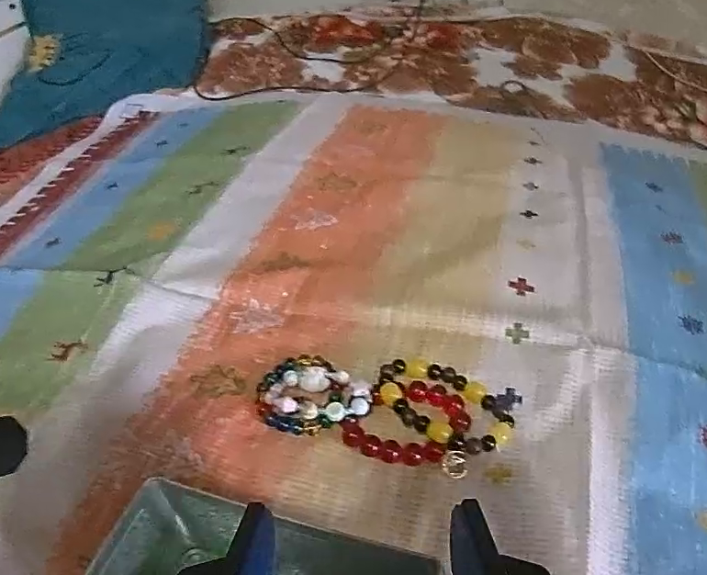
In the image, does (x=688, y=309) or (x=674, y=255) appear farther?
(x=674, y=255)

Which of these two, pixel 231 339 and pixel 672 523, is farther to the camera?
pixel 231 339

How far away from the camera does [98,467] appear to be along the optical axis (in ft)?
1.01

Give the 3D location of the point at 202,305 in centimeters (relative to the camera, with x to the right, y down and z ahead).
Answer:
(-11.8, 1.2, 43.2)

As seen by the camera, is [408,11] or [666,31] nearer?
[666,31]

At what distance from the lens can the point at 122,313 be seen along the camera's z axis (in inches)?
16.85

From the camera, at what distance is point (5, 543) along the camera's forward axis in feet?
0.86

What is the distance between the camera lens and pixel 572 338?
0.37 meters

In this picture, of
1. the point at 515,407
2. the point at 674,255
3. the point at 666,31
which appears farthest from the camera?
the point at 666,31

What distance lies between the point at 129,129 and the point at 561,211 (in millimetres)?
607

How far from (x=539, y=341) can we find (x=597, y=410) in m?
0.07

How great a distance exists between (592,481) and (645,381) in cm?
9.2

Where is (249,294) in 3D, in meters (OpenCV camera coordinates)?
(-0.081, 0.004, 0.439)

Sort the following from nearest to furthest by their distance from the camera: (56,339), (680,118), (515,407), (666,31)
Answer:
(515,407) → (56,339) → (680,118) → (666,31)

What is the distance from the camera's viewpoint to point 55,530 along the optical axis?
0.27 metres

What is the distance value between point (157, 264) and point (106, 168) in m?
0.28

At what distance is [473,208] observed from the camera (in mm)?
516

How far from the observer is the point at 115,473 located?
305 mm

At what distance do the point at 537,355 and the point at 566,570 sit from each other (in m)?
0.16

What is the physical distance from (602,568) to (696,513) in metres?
0.07

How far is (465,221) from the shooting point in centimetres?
49.9

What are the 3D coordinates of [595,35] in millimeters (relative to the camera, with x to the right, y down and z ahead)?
(395, -442, 826)

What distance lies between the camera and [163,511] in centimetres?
24.1
